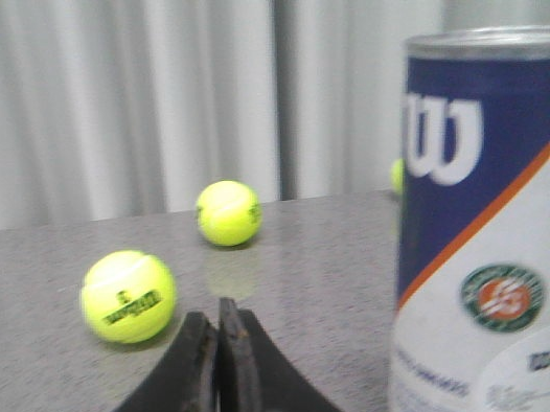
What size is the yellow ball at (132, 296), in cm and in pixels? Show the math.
Physical size ≈ 6.7 cm
Edges: (81, 296), (175, 296)
Apparent size = 175 - 81 = 94 px
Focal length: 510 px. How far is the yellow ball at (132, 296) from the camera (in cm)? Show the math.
Distance = focal length * physical size / apparent size = 510 * 6.7 / 94 = 36.4 cm
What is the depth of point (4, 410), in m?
0.328
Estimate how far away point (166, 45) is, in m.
0.583
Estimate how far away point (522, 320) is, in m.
0.196
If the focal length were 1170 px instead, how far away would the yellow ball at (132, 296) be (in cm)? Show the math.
Distance = focal length * physical size / apparent size = 1170 * 6.7 / 94 = 83.4 cm
